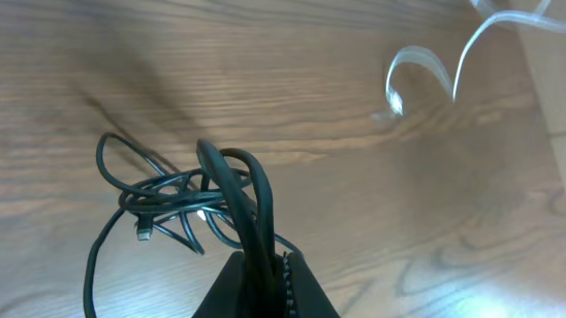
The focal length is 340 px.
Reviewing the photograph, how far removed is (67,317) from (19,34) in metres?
0.270

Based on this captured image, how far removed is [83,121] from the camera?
12.74 inches

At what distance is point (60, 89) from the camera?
1.043 feet

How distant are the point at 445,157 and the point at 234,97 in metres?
0.395

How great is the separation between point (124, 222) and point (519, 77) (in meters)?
0.858

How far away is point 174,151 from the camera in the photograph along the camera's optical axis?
364 millimetres

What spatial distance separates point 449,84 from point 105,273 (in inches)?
24.89

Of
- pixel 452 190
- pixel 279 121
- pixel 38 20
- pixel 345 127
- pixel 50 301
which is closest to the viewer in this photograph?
pixel 50 301

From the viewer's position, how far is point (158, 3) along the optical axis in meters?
0.380

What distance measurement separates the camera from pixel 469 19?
712mm

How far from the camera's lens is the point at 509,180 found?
684mm

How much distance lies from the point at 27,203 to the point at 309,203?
0.305 metres

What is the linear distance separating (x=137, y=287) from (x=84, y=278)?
0.050 metres

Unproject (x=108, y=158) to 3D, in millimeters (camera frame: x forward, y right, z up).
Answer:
(331, -176, 1)

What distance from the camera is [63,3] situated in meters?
0.330

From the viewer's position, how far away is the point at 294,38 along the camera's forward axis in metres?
0.473

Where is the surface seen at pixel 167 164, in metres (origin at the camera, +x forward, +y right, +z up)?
(0.359, -0.125, -0.006)

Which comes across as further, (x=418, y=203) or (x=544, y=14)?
(x=544, y=14)

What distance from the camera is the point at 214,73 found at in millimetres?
403

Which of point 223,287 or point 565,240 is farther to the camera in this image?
point 565,240

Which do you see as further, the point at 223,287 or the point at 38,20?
the point at 38,20

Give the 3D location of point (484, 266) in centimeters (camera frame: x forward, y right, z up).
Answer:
(60.1, 35.2, -18.8)

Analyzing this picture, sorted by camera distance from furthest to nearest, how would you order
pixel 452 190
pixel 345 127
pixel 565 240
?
pixel 565 240, pixel 452 190, pixel 345 127
